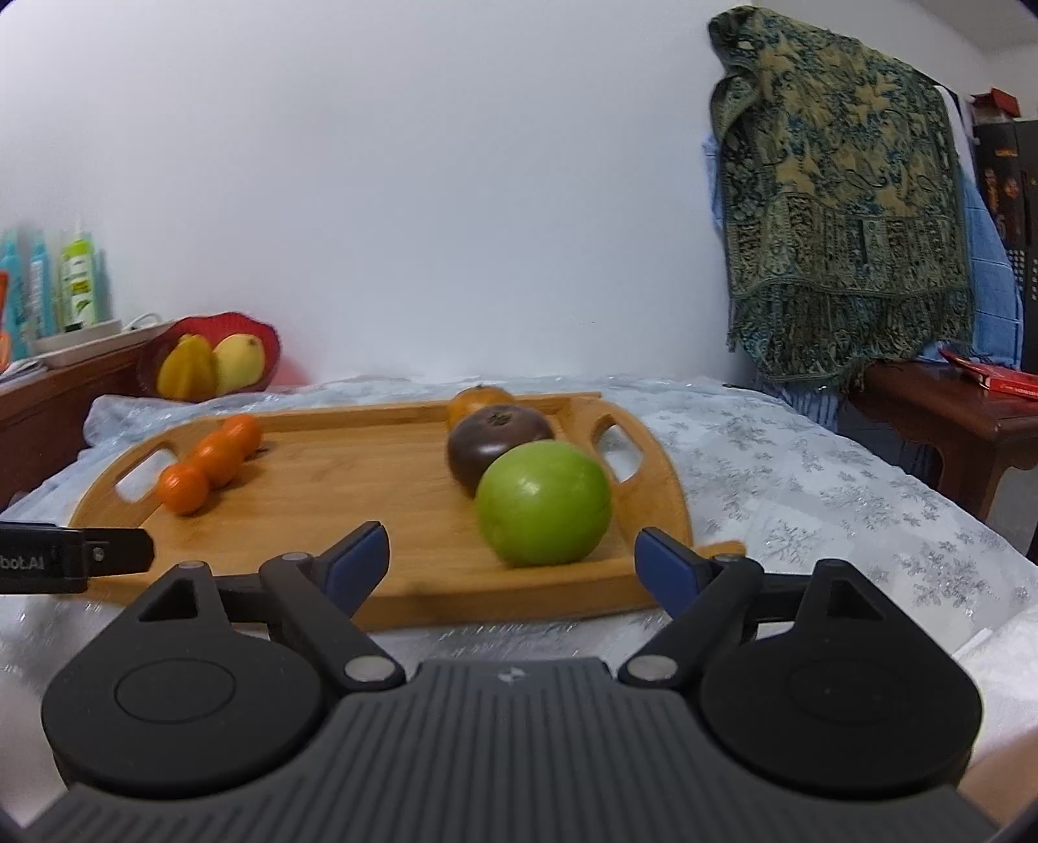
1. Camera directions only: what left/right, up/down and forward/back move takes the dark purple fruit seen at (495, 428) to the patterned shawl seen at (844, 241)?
right: 53.5 centimetres, up: 28.4 centimetres, forward: 32.8 centimetres
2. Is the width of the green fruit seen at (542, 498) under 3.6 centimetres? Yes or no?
no
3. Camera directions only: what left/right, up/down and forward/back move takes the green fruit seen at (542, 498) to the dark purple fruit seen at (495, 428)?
left: 2.2 centimetres, up: 2.5 centimetres, forward: 8.4 centimetres
